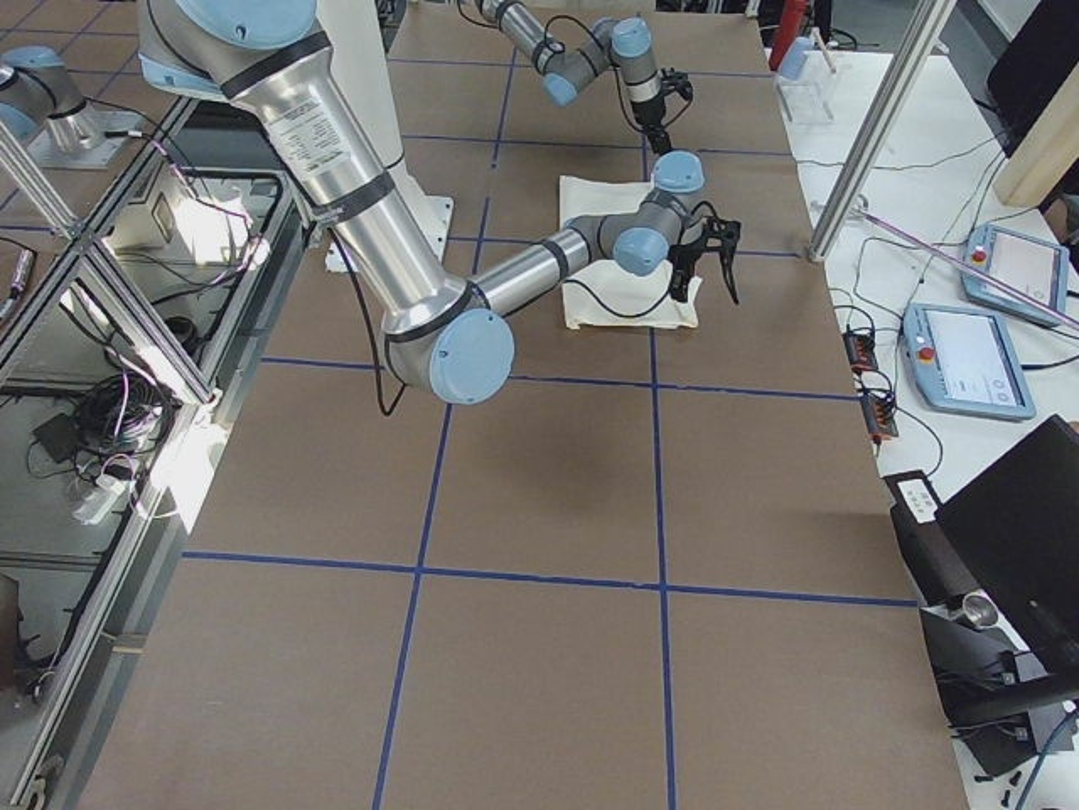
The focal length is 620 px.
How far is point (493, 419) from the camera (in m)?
1.188
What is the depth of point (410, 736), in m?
0.882
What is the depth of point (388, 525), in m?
1.063
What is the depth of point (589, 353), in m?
1.280
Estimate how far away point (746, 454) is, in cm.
114.7
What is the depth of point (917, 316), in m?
1.440
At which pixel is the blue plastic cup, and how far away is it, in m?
(791, 66), 1.969 m
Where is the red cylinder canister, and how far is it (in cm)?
(789, 24), 200.6 cm
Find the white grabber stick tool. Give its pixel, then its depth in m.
(860, 206), 1.666 m
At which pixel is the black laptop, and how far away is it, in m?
(1012, 535), 0.878 m
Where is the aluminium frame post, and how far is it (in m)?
(924, 27), 1.013 m
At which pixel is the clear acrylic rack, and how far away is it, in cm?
(810, 98), 197.5 cm
